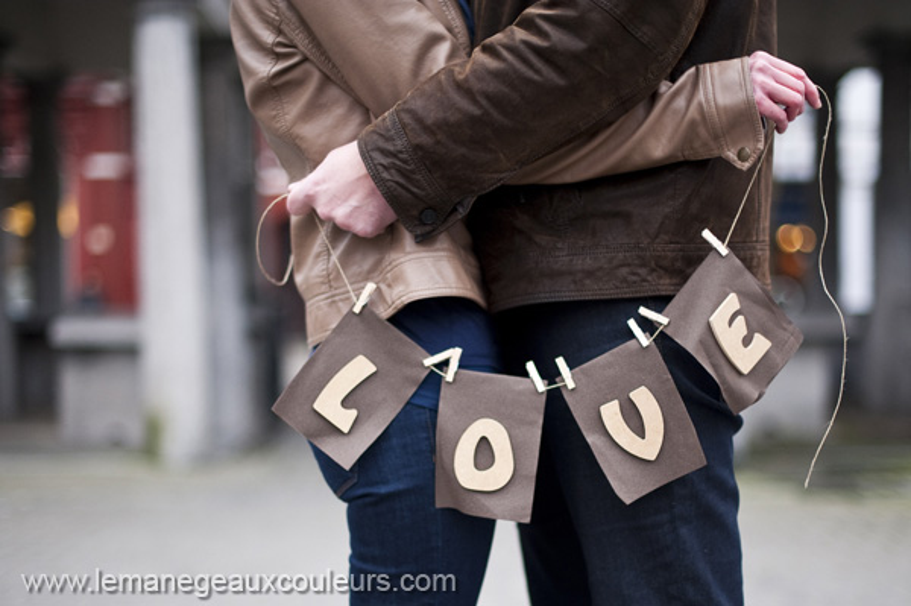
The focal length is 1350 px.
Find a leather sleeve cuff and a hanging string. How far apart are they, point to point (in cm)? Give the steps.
Leather sleeve cuff: at (407, 179), depth ~ 136.9 cm
Hanging string: at (828, 293), depth ~ 147.9 cm
Offset across the image ~ 47.1 cm
Depth offset = 147.9 - 136.9 = 11.0 cm
Total distance = sqrt(offset across the image**2 + depth offset**2) = sqrt(47.1**2 + 11.0**2) = 48.4 cm
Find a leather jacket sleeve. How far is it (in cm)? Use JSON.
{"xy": [665, 129], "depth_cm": 138.5}
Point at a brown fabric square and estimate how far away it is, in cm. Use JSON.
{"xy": [738, 334], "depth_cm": 142.7}
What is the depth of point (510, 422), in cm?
142.8
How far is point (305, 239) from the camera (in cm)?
147.3
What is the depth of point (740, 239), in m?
1.458
